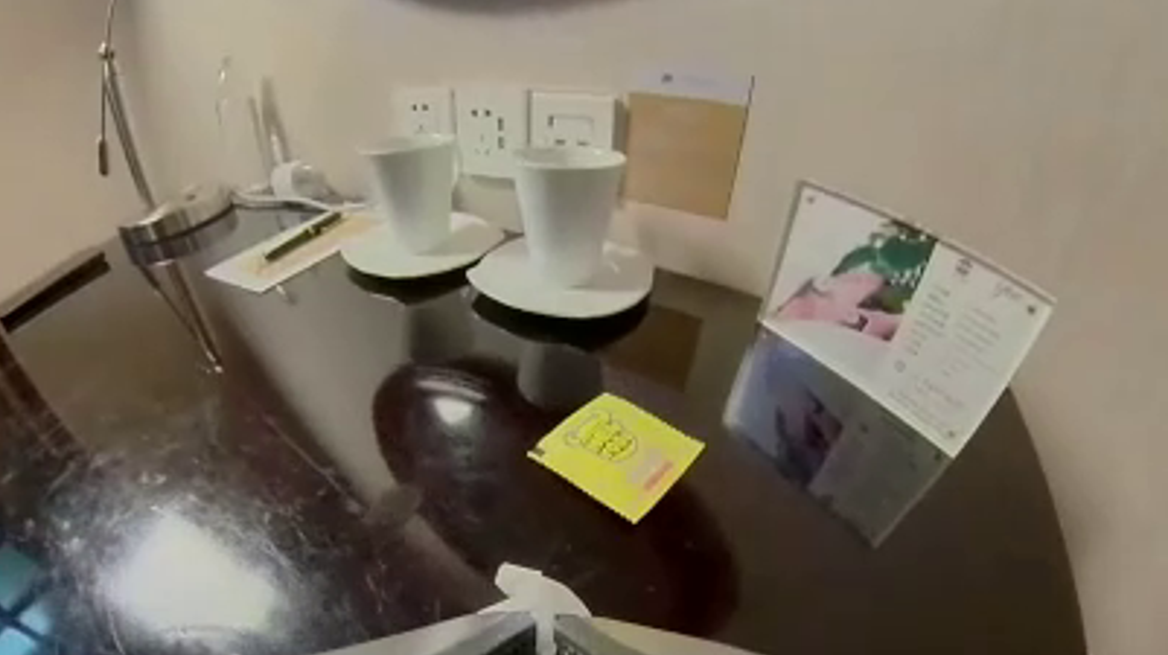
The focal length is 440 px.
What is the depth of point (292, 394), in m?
0.25
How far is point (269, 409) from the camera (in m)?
0.24
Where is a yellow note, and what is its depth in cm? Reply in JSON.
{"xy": [618, 458], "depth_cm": 21.3}
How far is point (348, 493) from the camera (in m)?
0.19
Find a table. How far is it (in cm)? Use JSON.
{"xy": [199, 510], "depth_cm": 18.0}
